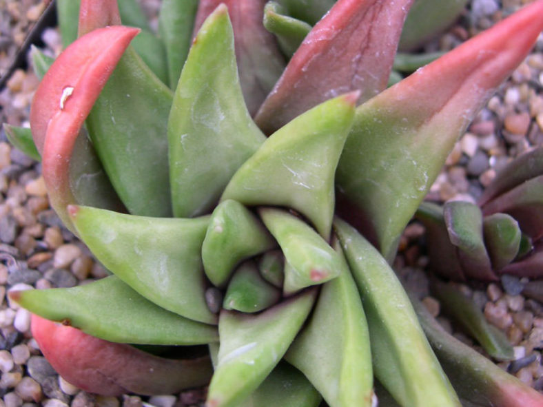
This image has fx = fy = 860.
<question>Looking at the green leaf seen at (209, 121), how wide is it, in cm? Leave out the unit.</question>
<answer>1.2</answer>
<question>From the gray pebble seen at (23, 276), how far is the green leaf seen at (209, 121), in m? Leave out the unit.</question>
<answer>0.048</answer>
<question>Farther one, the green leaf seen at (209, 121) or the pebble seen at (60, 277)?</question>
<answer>pebble</answer>
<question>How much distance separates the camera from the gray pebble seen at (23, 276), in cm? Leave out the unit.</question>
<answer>14.3</answer>
